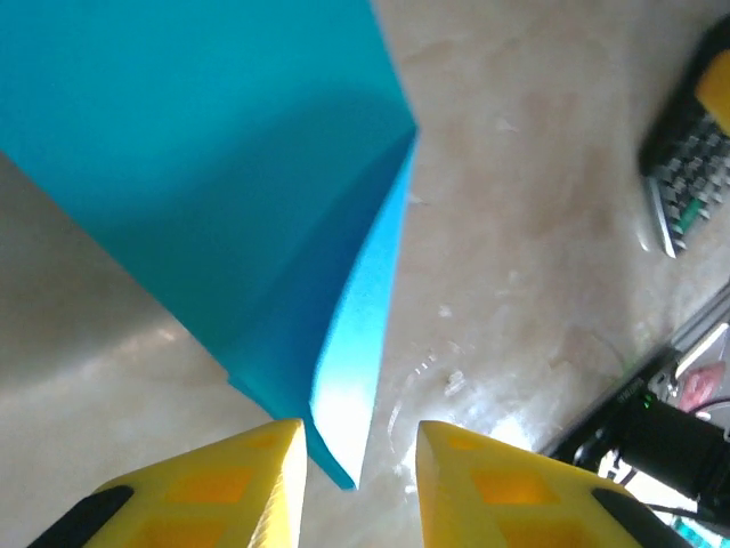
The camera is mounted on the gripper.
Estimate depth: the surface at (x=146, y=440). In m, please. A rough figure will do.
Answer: 0.12
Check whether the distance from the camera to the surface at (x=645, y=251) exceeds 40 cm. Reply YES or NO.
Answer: NO
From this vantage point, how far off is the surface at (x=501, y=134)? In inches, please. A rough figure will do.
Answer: 7
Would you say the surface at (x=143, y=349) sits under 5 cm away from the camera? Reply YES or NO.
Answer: NO
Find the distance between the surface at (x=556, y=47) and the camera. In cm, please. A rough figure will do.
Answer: 18
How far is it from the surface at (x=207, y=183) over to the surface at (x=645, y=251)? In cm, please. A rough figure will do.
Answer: 31
